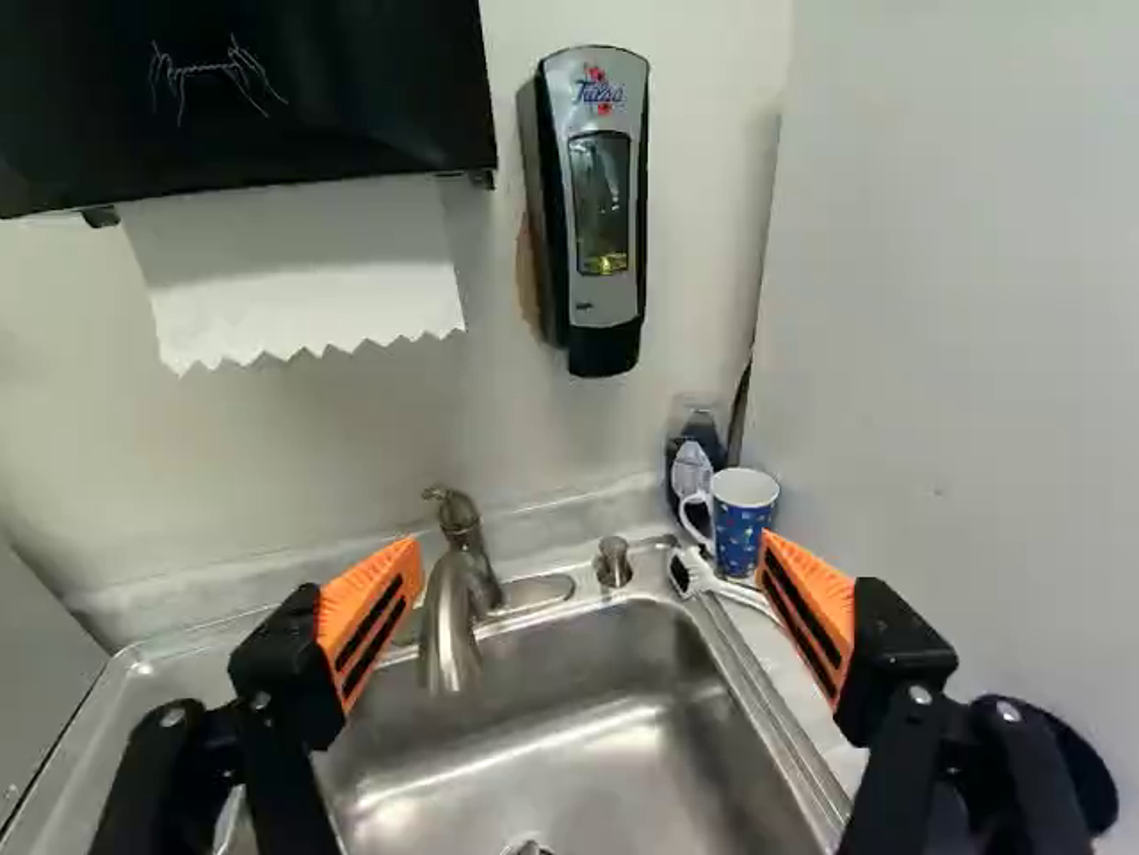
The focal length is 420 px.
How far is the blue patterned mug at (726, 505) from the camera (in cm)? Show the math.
Physical span ≈ 12.1 cm
Endpoints: (713, 550), (738, 468)
Span in pixels = √((738 − 713)² + (550 − 468)²) = 86 px
Depth = focal length × physical span / span in pixels = 420 × 12.1 / 86 = 59.1 cm
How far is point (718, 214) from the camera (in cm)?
52.7
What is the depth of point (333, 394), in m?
0.52
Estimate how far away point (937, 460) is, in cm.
35.0
